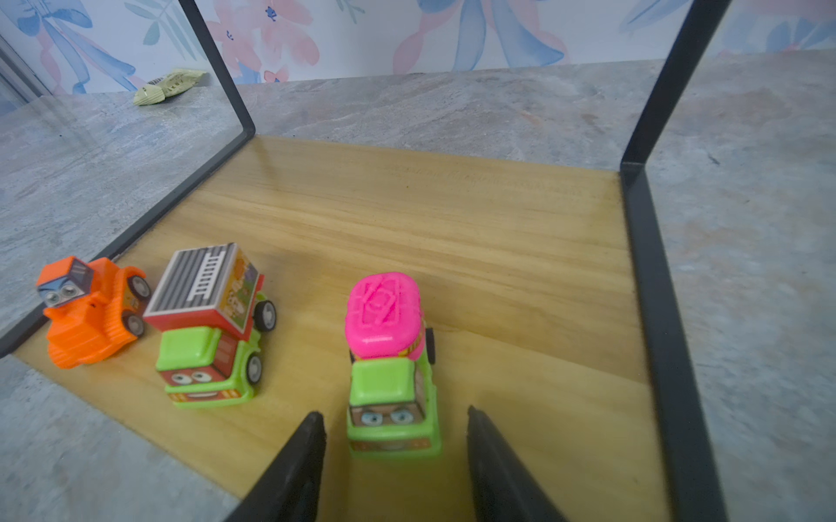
Please estimate how far the orange bulldozer car located at (92, 311) lies ahead of the gripper tips along its pointing axis.
A: 1.0 inches B: 1.7 inches
Answer: B: 1.7 inches
Please estimate how far the pink drum located at (383, 315) lies ahead of the gripper tips along its pointing axis.
Answer: 0.5 inches
Compute the x-y correction (end-effector frame, no approach) needed to point the gripper at the orange bulldozer car located at (92, 311).
A: 5.1 inches to the right, then 0.5 inches up B: 5.1 inches to the left, then 0.5 inches up
Answer: B: 5.1 inches to the left, then 0.5 inches up
